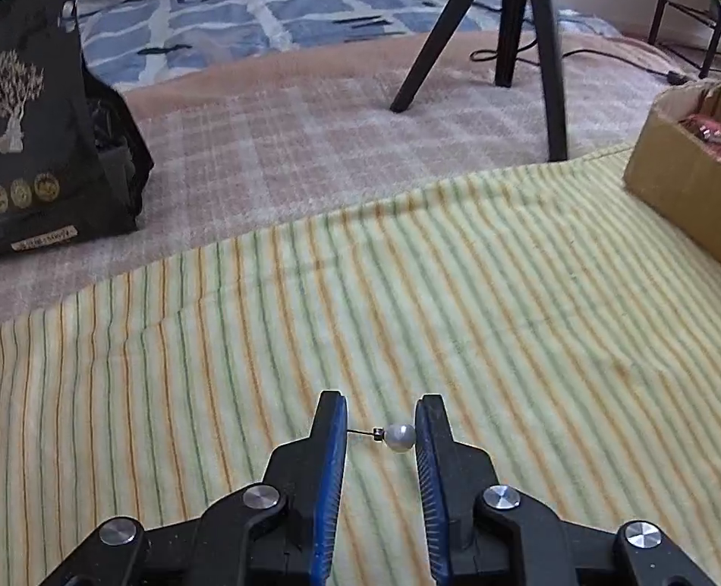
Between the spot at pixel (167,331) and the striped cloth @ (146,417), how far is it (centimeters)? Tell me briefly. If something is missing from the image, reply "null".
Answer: Looks like 4.2 centimeters.
